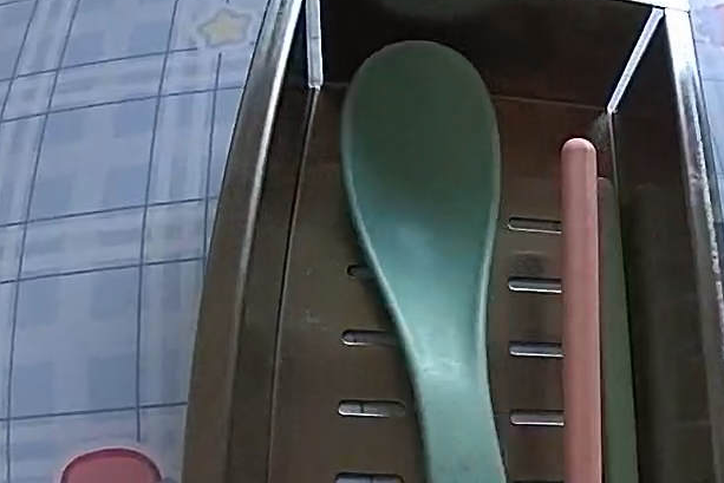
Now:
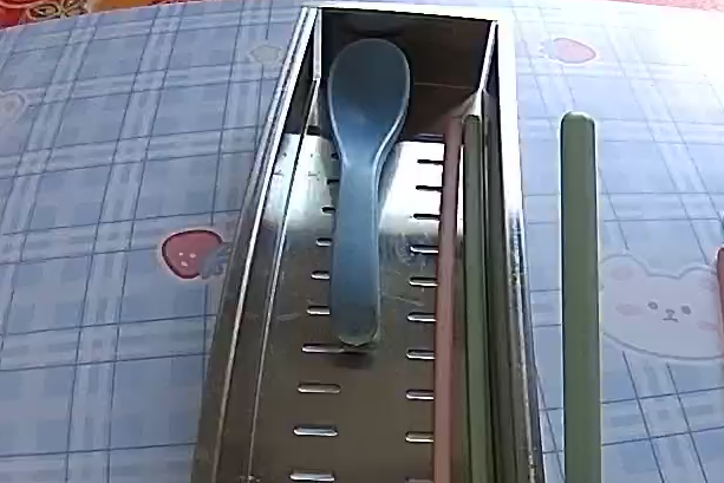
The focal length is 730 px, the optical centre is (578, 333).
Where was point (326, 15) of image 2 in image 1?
out of view
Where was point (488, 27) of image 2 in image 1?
[643, 16]
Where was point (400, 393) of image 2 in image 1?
out of view
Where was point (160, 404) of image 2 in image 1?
out of view
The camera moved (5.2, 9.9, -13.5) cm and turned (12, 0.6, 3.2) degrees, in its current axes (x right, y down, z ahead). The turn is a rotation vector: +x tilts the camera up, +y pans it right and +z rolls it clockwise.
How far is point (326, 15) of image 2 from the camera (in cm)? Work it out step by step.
Match in image 1: out of view, so can't triangulate
Depth by eye ≈ 29.3 cm
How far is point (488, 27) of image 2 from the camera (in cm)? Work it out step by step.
Match in image 1: (643, 16)
Lens distortion: too large to triangulate
Depth by eye ≈ 31.1 cm
